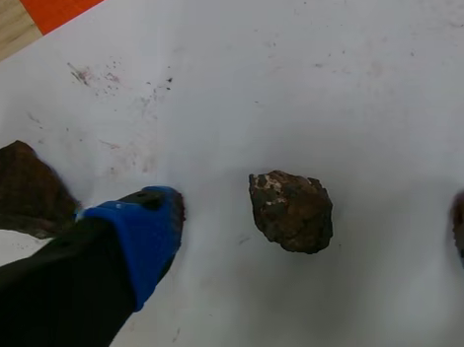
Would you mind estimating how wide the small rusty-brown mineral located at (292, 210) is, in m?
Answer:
0.021 meters
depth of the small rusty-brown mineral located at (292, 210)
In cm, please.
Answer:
9.8 centimeters
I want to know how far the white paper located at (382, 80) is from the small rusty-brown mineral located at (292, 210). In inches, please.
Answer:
1.7 inches
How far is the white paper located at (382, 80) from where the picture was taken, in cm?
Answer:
10.3 centimeters
